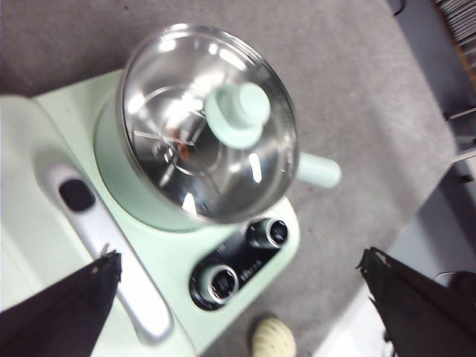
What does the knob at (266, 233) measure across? Looks like 43 mm.
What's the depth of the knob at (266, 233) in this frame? Around 353 mm.
